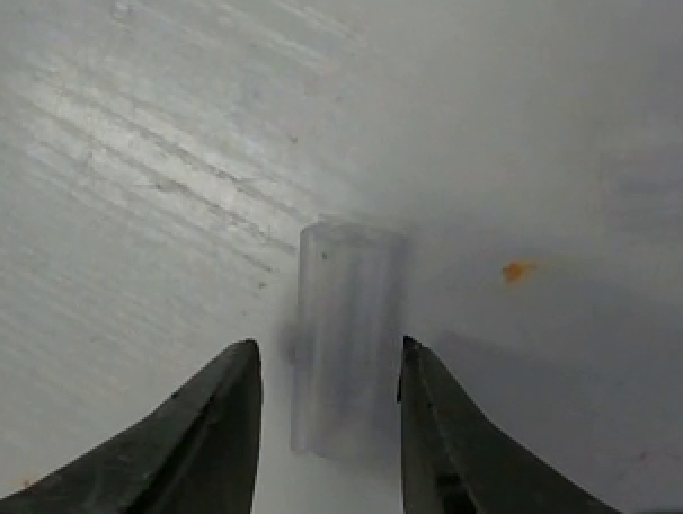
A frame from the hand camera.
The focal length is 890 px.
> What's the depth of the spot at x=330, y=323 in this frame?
Approximately 15.6 cm.
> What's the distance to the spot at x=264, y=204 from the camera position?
Approximately 15.1 cm.
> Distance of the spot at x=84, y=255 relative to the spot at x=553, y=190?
Approximately 8.4 cm.
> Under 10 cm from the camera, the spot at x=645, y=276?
No.
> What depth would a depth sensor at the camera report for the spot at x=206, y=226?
Approximately 15.5 cm.
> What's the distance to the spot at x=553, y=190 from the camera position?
Approximately 14.0 cm.
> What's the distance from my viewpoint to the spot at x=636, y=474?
Approximately 15.2 cm.
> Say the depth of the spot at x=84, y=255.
Approximately 16.2 cm.
